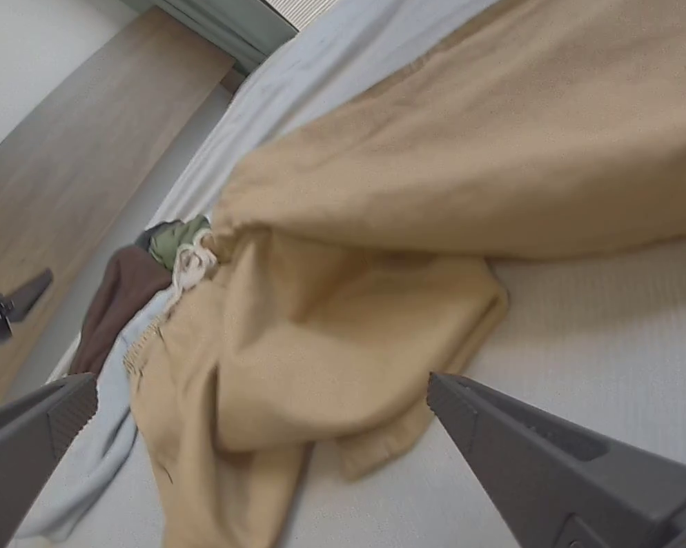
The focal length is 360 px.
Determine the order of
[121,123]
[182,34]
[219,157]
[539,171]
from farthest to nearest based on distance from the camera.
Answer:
[182,34], [121,123], [219,157], [539,171]

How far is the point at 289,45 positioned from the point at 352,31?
0.549 meters

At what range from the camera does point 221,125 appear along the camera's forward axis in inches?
36.98

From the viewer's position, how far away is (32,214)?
0.672 meters

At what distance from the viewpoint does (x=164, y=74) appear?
0.946m

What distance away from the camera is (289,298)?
17.2 cm

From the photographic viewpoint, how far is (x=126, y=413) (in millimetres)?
314

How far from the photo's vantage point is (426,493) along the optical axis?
0.402 feet

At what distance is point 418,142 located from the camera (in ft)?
0.582

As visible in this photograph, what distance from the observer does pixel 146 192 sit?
959 mm

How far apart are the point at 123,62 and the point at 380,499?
4.101 ft

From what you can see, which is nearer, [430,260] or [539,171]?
[539,171]

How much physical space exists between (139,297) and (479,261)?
1.239 feet

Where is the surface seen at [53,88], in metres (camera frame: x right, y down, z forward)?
(-0.867, -0.539, 0.753)

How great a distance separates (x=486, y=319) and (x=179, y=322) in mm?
245

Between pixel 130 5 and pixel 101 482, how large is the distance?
4.788 feet

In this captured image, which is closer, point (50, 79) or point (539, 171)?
point (539, 171)

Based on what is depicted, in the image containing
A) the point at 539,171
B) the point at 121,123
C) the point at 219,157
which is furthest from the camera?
the point at 121,123

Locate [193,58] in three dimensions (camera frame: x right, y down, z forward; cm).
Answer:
(-50.4, -74.6, 102.3)

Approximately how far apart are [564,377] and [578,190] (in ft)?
0.193

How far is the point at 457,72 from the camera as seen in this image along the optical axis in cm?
20.1

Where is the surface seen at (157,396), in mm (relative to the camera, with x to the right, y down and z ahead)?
(-146, 106, 266)

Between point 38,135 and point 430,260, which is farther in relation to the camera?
point 38,135
